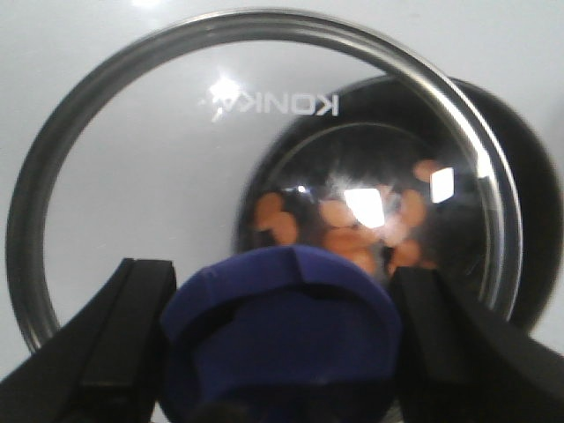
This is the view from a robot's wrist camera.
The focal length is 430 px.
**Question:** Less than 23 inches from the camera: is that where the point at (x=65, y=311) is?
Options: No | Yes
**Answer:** Yes

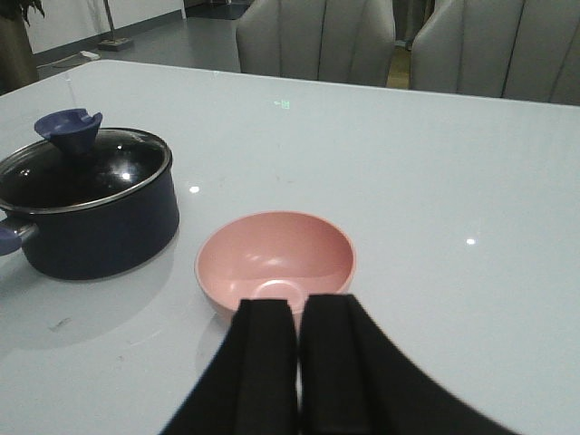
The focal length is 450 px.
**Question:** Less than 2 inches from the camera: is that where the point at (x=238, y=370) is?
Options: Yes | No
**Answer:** No

